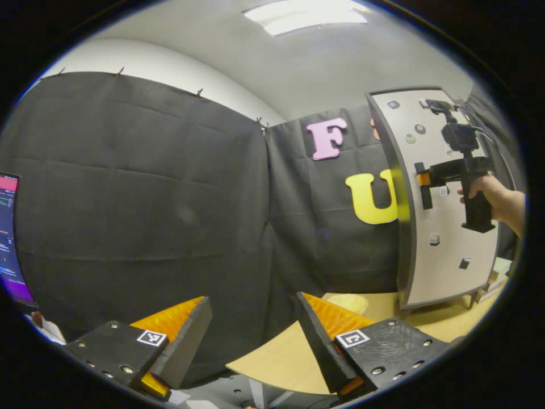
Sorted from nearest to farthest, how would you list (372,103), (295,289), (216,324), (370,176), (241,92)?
1. (372,103)
2. (216,324)
3. (370,176)
4. (295,289)
5. (241,92)

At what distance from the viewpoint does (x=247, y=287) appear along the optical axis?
0.91m

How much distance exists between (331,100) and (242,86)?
140.3 centimetres

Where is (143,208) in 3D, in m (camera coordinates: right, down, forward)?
(-0.510, 0.015, 0.591)

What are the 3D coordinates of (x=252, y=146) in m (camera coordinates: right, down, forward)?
(-0.139, -0.494, 1.284)

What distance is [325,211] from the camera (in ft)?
3.31

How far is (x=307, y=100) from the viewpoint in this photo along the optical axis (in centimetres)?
243.2

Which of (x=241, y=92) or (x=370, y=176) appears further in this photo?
(x=241, y=92)

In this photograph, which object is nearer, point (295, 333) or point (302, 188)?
point (295, 333)

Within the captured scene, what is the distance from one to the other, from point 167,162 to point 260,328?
47.46 inches

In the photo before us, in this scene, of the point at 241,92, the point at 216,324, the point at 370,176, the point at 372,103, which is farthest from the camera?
the point at 241,92

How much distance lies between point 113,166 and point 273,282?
3.737ft

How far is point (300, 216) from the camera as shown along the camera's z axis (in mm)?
1076

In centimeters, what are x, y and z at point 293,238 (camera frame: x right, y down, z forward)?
(12.8, 23.0, 107.2)

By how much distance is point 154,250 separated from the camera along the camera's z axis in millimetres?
587

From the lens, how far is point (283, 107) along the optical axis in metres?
2.69

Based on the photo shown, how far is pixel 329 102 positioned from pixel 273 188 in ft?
7.64

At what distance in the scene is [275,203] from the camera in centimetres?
117.3

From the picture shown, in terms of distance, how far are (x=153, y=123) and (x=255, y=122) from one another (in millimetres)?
945

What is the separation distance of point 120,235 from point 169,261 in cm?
23.9

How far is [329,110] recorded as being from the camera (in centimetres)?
119.6

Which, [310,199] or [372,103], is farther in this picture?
[310,199]

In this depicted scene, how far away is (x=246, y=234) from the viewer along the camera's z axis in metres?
1.01
